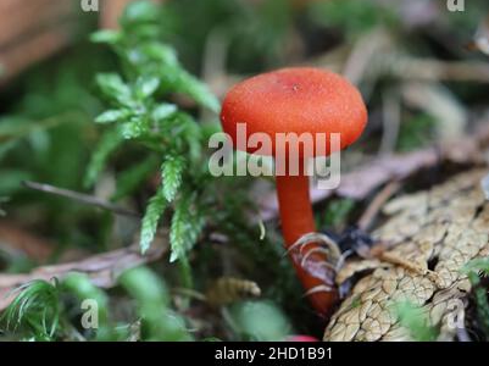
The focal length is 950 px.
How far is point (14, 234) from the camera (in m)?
0.158
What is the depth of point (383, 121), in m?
0.172
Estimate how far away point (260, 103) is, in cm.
10.9
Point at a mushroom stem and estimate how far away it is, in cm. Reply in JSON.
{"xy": [299, 228], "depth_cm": 12.1}
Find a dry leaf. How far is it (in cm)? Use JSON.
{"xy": [231, 290], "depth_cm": 12.6}
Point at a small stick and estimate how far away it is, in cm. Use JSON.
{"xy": [81, 198], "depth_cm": 13.0}
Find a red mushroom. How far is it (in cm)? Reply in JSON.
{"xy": [296, 116], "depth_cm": 10.8}
